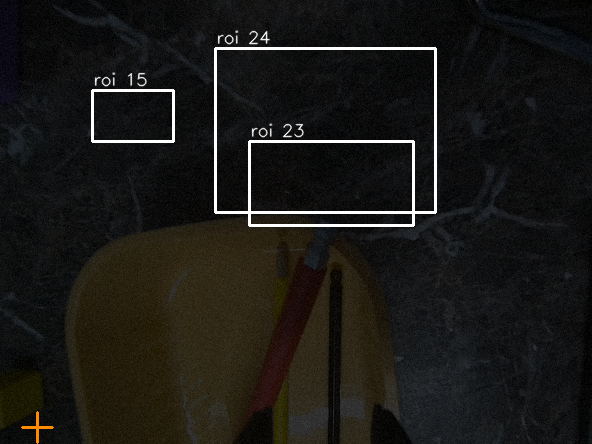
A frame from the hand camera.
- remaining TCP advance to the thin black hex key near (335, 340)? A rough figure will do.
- 3 inches
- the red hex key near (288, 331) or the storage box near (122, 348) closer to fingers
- the red hex key
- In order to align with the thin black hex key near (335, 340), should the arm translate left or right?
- right
